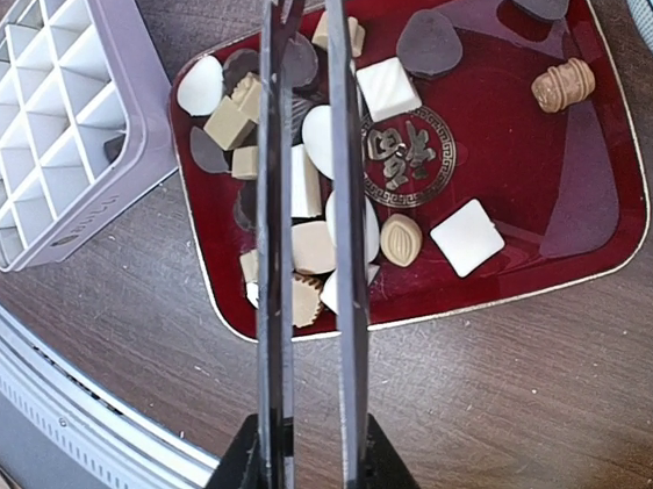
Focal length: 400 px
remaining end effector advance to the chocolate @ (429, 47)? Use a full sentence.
Ignoring sideways offset, the chocolate @ (429, 47) is ahead of the fingertips along the tool axis by 0.128 meters.
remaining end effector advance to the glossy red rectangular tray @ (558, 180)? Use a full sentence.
Ignoring sideways offset, the glossy red rectangular tray @ (558, 180) is ahead of the fingertips along the tool axis by 0.103 meters.
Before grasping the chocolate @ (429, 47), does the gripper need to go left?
no
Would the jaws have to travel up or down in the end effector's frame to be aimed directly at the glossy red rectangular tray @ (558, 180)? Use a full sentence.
In gripper coordinates, pointing straight at the glossy red rectangular tray @ (558, 180) requires the gripper to move up.
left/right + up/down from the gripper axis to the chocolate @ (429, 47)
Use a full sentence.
Aligning the claw with the chocolate @ (429, 47) in the end effector's frame takes 0.058 meters right and 0.094 meters up.
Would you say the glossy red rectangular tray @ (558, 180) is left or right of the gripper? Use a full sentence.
For alignment with the glossy red rectangular tray @ (558, 180), the direction of travel is right.
